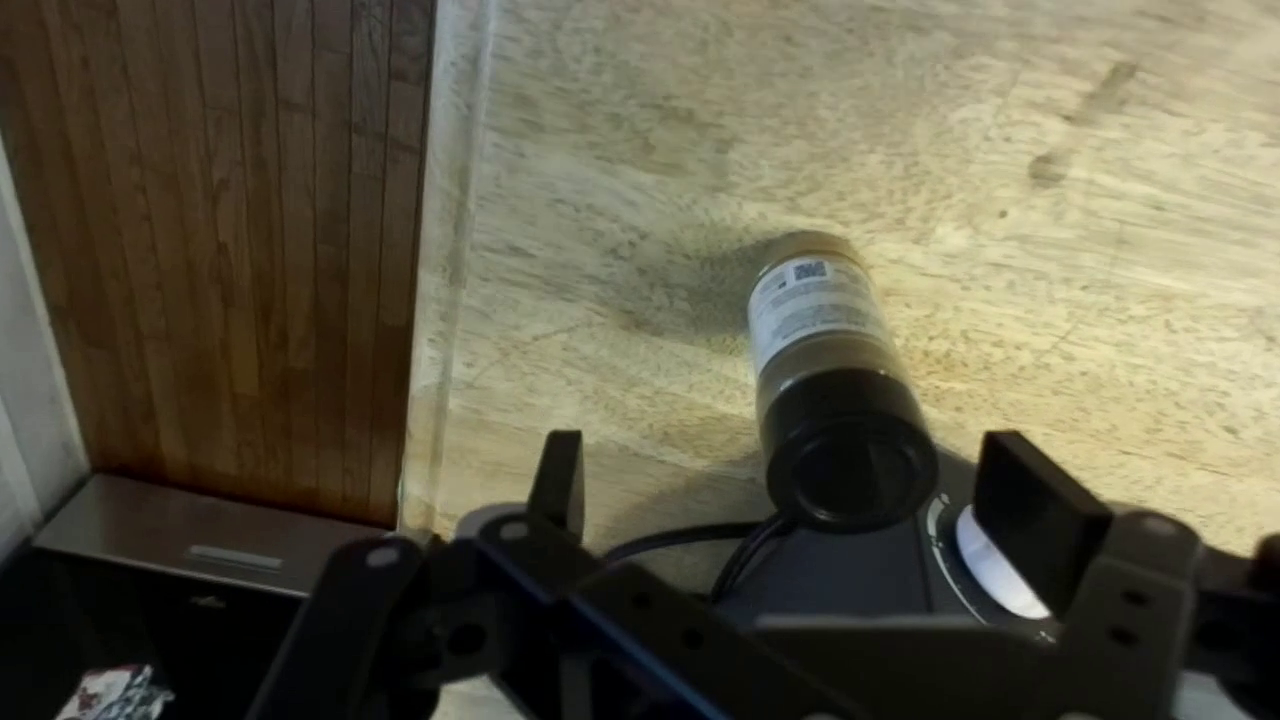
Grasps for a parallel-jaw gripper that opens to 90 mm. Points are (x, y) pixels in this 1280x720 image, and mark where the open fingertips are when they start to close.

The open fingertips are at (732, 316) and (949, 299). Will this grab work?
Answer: No

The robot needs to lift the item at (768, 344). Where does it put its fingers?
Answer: [[722, 428], [954, 378]]

